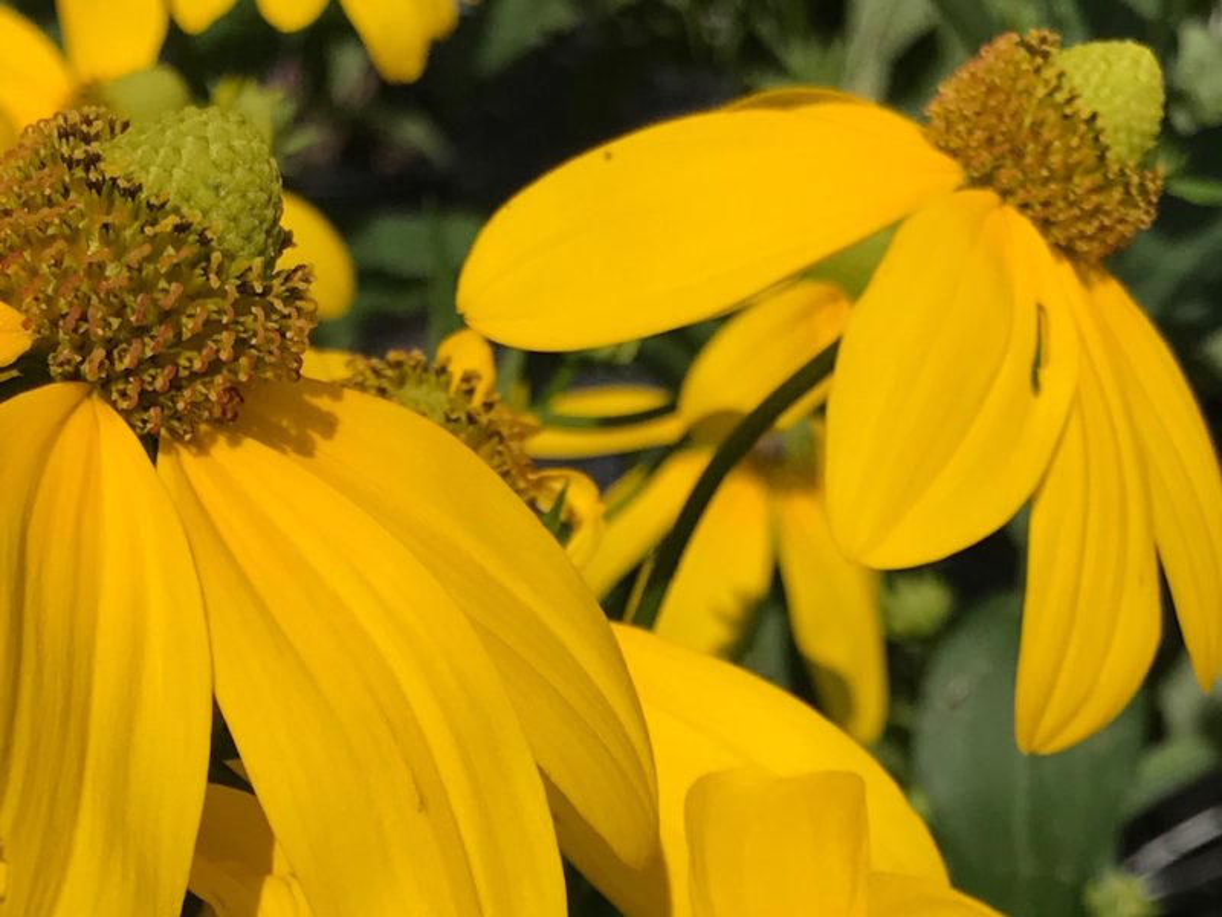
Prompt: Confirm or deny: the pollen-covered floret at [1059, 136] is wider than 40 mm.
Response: no

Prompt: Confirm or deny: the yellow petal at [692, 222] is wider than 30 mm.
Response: no

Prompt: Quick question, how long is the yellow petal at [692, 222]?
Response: about 40 mm

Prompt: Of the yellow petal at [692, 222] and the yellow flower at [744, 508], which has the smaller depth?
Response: the yellow petal

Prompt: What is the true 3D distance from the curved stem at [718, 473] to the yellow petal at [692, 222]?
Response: about 20 mm

